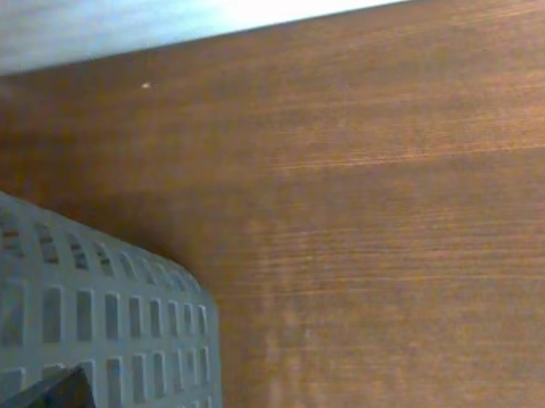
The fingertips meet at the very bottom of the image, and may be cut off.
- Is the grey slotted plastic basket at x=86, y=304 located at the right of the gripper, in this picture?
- no
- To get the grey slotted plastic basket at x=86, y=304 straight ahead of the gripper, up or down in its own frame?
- Go down.
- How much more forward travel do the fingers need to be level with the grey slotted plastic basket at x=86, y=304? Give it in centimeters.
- About 16.1 cm along the axis.
